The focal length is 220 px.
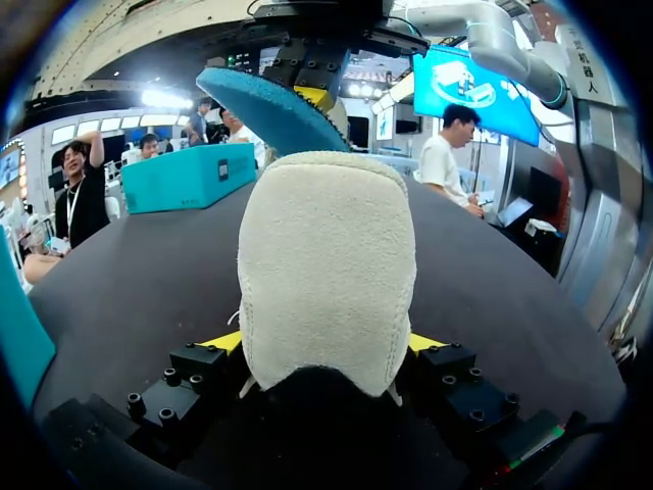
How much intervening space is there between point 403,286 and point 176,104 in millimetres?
6934

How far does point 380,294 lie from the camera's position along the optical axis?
6.0 cm

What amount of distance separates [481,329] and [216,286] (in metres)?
0.253

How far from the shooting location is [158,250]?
25.2 cm

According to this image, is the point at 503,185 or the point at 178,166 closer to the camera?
the point at 178,166

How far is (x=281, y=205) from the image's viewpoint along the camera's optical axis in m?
0.062

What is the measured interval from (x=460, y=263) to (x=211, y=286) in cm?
29.6

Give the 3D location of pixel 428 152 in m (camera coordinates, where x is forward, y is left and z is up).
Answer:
(1.000, -0.569, 0.534)

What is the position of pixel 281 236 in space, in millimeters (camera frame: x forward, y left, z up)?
(62, 13, 4)

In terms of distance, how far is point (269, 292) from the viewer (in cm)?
6.4

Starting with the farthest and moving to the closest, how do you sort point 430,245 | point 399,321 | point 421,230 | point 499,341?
point 421,230, point 430,245, point 499,341, point 399,321

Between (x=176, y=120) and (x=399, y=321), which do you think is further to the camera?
(x=176, y=120)

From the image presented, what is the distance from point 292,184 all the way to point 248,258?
0.089 feet

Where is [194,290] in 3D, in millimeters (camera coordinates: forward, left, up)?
(185, 129, -40)

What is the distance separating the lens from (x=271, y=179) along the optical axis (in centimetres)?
6.4

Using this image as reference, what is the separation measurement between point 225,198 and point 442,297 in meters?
0.505

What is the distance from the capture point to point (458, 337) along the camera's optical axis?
0.460 feet

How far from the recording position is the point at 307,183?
61 millimetres

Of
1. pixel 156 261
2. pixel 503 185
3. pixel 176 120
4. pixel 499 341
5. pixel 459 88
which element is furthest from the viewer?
pixel 176 120

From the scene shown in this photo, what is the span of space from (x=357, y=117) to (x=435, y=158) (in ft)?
16.173

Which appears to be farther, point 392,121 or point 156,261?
point 392,121

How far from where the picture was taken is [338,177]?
60 millimetres

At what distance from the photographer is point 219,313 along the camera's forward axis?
0.531ft
